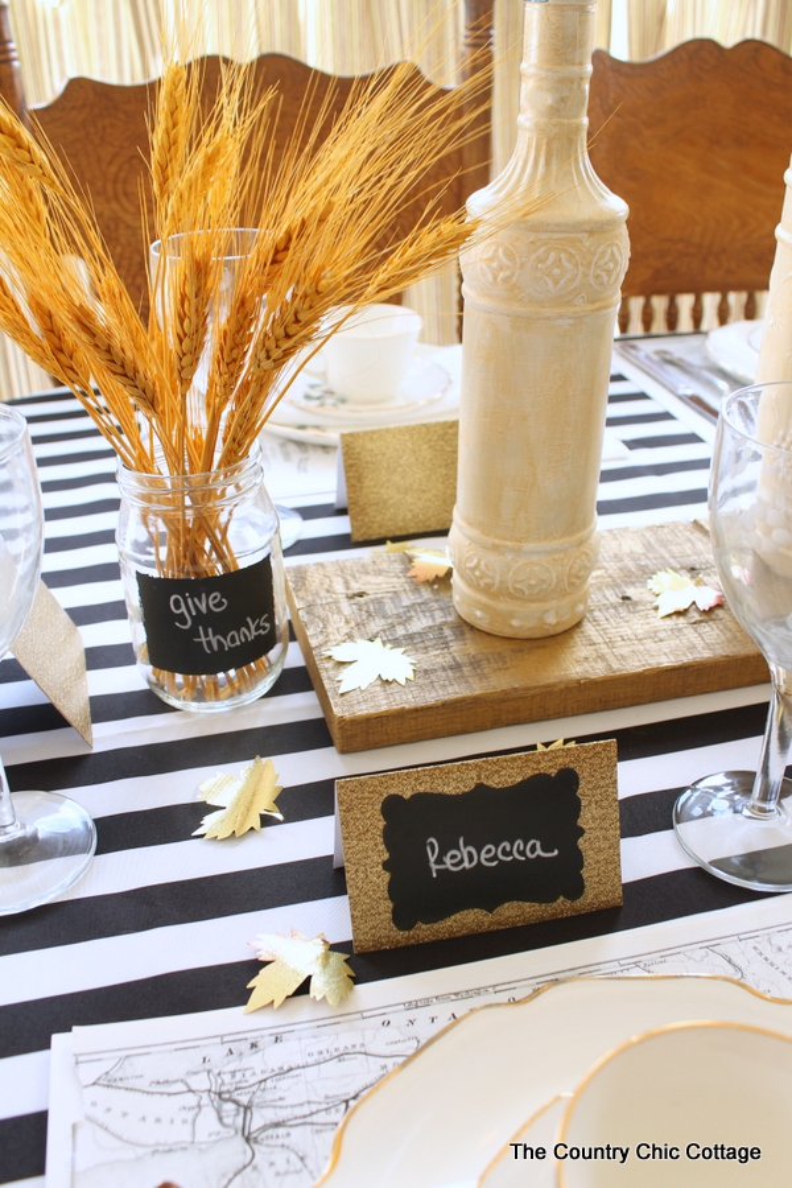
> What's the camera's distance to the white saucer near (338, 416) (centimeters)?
~104.2 centimeters
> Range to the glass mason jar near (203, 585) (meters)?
~0.742 meters
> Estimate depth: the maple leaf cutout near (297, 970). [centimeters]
~64.4 centimeters
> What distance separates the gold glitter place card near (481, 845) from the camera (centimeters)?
~65.8 centimeters
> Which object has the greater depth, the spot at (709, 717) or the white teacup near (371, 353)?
The white teacup near (371, 353)
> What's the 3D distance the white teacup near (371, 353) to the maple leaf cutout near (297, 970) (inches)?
~19.3 inches
